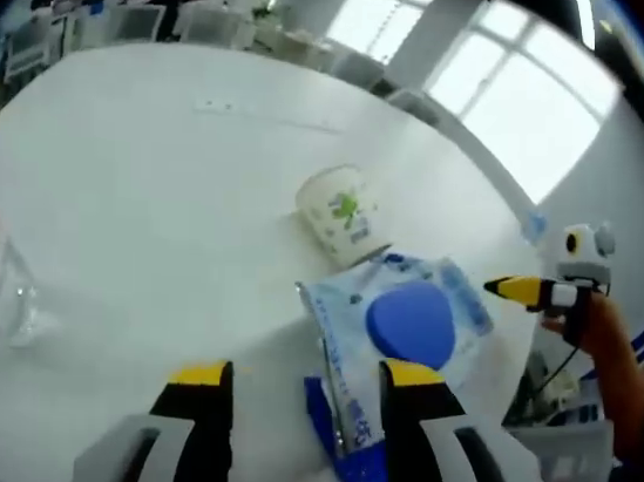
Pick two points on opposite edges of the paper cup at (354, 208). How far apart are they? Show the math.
Real size ≈ 6.4 cm
Opposite edges: (316, 234), (375, 194)
Size in the image = √((375 - 316)² + (234 - 194)²) = 71 px
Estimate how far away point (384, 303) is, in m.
0.16
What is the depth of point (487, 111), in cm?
157.5
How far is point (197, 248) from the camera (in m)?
0.18
